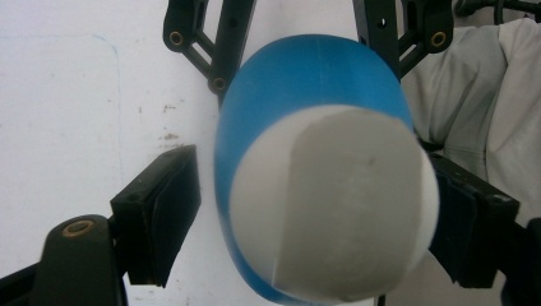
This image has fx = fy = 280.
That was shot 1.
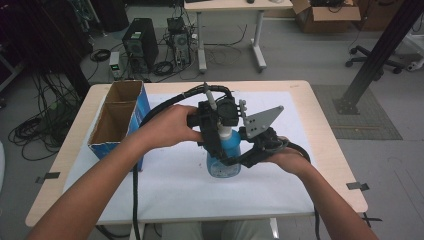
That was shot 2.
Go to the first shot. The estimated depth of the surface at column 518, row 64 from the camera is 363 millimetres.
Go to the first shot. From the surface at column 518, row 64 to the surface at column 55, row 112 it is 589 millimetres.
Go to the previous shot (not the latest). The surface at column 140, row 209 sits 81 millimetres from the camera.
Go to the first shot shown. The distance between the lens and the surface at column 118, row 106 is 322 millimetres.
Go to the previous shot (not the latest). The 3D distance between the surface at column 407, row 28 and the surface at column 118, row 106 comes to 322 millimetres.
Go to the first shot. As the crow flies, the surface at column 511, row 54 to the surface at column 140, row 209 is 487 millimetres.
